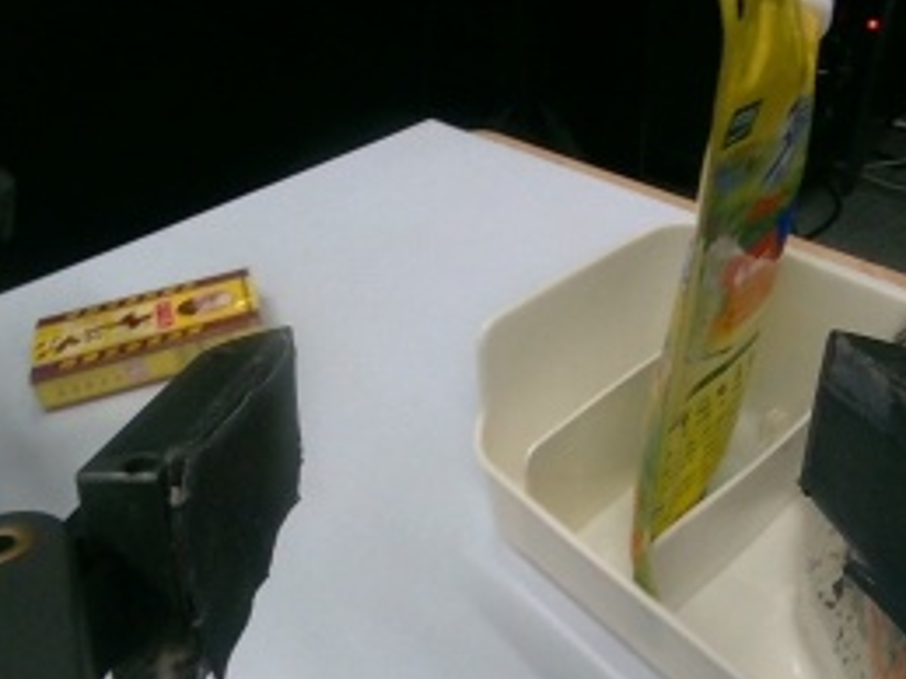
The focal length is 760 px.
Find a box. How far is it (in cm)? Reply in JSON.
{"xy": [117, 344], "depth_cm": 40.2}
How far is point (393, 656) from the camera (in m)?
0.275
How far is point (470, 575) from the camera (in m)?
0.301
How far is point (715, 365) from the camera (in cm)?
23.7
